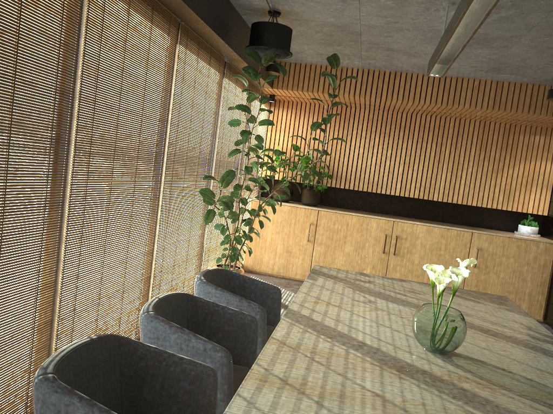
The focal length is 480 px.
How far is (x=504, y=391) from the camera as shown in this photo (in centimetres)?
226

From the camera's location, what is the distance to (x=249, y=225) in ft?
20.9

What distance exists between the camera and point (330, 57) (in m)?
5.68

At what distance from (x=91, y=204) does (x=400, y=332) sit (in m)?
2.27

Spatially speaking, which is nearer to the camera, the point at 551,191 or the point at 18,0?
the point at 18,0

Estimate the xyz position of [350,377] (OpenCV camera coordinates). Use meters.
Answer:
(0.34, 0.78, 2.19)

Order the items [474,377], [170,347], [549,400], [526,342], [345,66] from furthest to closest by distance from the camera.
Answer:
[345,66], [526,342], [170,347], [474,377], [549,400]

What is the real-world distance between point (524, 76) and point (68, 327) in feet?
20.7

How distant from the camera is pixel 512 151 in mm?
7951

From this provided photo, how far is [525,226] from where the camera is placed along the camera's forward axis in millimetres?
7743

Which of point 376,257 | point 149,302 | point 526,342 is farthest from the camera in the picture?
point 376,257

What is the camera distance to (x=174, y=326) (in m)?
2.67

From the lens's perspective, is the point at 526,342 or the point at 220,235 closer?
the point at 526,342

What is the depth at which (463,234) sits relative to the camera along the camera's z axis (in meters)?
7.59

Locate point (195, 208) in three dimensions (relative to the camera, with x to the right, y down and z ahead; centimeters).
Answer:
(-94, 2, 557)

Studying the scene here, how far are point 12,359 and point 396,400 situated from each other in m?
2.21

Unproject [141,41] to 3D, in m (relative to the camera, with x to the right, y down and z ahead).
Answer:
(-1.06, -1.31, 3.78)

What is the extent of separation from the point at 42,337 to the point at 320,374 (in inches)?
76.2

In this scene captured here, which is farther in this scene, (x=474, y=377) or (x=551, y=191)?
(x=551, y=191)

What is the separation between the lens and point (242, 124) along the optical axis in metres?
7.03

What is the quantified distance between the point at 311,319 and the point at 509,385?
1.14m

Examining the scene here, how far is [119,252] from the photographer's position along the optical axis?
3.93 m

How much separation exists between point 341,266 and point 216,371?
5.56 metres
